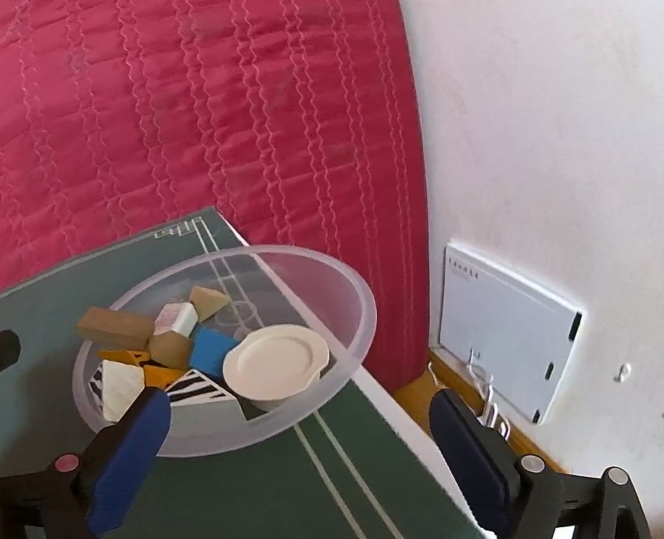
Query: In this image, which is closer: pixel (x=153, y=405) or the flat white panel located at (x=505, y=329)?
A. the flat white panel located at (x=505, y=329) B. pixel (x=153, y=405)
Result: B
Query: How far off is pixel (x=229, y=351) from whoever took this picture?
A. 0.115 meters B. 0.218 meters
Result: B
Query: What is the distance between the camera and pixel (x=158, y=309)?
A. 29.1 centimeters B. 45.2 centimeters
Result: A
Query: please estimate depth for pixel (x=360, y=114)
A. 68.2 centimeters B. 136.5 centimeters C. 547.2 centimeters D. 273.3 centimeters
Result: A
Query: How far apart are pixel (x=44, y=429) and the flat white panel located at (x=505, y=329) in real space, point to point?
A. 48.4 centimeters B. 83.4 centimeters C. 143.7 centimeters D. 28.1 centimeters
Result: B
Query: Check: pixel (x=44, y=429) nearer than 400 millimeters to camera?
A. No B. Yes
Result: B
